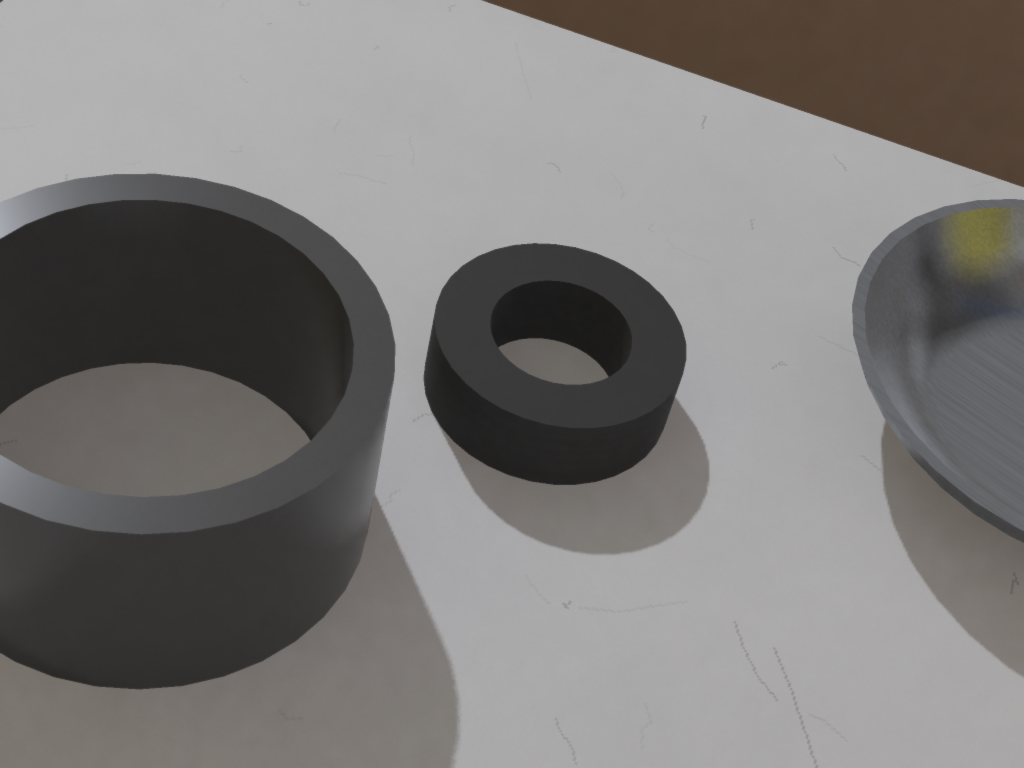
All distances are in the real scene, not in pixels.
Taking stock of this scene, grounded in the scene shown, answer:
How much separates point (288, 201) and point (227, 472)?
88 mm

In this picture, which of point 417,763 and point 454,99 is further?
point 454,99

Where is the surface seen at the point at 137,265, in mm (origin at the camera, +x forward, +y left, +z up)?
(355, 78, 25)

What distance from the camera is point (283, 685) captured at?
1.075 feet

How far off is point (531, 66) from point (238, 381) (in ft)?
0.480

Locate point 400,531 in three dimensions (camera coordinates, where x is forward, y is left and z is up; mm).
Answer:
(357, 23, -31)

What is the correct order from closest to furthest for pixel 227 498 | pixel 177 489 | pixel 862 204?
pixel 227 498, pixel 177 489, pixel 862 204

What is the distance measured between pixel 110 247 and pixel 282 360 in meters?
0.043

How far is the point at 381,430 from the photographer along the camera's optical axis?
320mm

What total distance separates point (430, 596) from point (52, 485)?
0.088 metres

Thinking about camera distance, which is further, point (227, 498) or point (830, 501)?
point (830, 501)

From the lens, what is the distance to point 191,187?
13.67 inches

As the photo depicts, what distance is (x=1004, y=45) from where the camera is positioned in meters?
0.789

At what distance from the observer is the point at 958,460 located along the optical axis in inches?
15.44

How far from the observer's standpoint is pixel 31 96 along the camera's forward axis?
43.1 cm

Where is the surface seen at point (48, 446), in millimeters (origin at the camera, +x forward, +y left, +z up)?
(357, 97, -13)

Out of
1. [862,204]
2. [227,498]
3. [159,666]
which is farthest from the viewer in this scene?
[862,204]

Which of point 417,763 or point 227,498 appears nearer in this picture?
point 227,498

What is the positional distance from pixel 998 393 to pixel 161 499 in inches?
8.38

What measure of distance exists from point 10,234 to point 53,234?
0.011 metres

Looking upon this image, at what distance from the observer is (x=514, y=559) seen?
1.173 ft

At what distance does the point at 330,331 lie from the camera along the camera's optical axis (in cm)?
34.2

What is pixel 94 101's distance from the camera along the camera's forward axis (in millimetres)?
434
